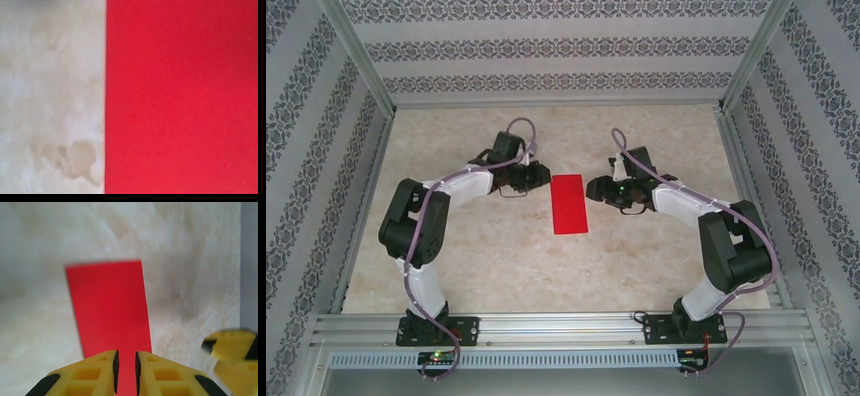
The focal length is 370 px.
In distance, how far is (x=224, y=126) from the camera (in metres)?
0.16

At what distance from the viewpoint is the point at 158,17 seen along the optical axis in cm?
19.0

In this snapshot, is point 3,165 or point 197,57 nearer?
point 197,57

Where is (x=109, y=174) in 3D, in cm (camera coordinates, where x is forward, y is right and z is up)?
(22.3, -1.1, -4.6)

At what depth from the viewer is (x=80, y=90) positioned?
0.789 ft

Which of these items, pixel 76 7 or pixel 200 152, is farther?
pixel 76 7

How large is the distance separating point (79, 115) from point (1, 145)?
4.33 inches

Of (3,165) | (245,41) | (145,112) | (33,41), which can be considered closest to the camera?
(245,41)

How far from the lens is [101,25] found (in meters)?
0.22

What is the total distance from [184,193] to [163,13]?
90 millimetres

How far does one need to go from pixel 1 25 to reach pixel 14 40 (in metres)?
0.03

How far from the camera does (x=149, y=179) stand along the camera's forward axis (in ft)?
0.65

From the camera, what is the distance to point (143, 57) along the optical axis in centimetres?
19.9

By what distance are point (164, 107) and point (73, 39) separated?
8.7cm

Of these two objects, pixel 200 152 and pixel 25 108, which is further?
pixel 25 108

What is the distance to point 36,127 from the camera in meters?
0.28

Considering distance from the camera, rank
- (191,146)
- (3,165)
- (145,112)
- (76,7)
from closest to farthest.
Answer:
(191,146) → (145,112) → (76,7) → (3,165)

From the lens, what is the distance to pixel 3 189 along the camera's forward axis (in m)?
0.32

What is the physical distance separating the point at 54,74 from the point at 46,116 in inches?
1.21

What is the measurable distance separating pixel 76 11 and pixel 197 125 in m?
0.11

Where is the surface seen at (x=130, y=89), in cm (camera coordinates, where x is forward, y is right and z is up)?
(20.7, 0.2, 0.4)

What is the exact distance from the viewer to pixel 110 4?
21.7cm

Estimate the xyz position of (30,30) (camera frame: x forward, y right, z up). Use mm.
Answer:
(281, -69, 47)
